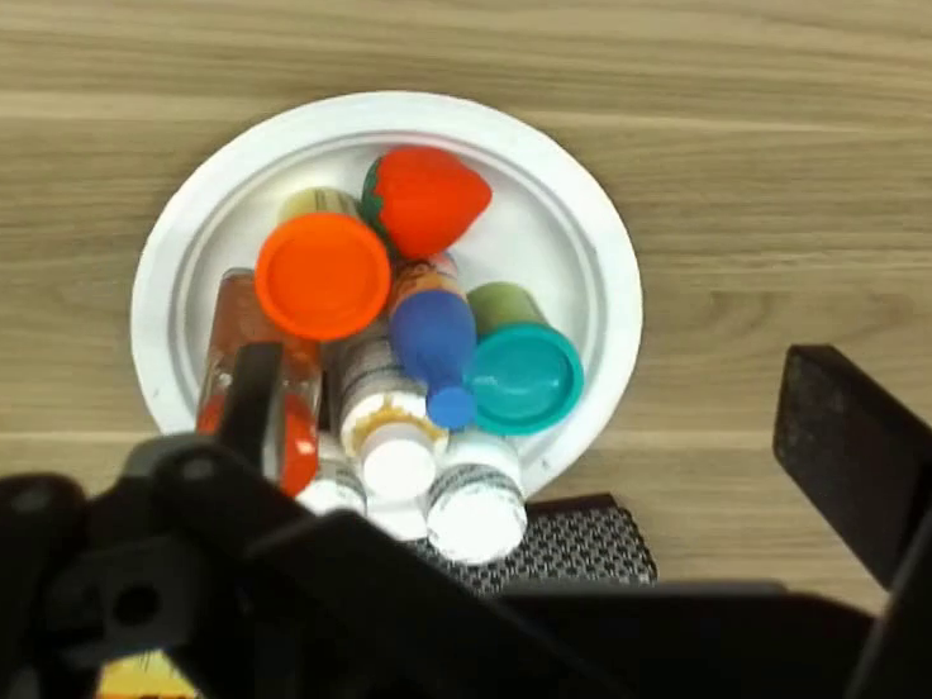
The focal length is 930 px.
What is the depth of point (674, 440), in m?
0.455
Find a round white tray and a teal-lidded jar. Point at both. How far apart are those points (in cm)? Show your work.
Round white tray: at (550, 245), depth ~ 39.7 cm
Teal-lidded jar: at (527, 374), depth ~ 36.9 cm
Offset in the image plane ~ 5.4 cm
Depth offset = 39.7 - 36.9 = 2.8 cm
Straight-line distance = sqrt(offset in the image plane**2 + depth offset**2) = sqrt(5.4**2 + 2.8**2) = 6.1 cm
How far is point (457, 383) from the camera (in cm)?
33.4
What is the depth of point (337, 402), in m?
0.381
